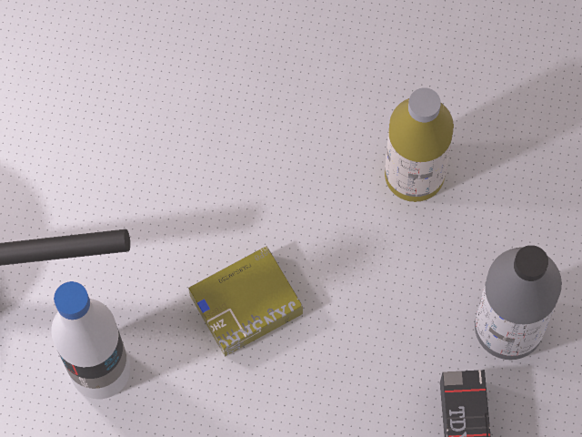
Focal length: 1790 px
d(the bottle seen at <418, 147>, the box seen at <245, 300>)	0.23 m.
distance from camera to the bottle seen at <418, 147>	1.72 m.
point <100, 319> observed depth	1.63 m.
viewer distance to point <445, 154>	1.75 m.
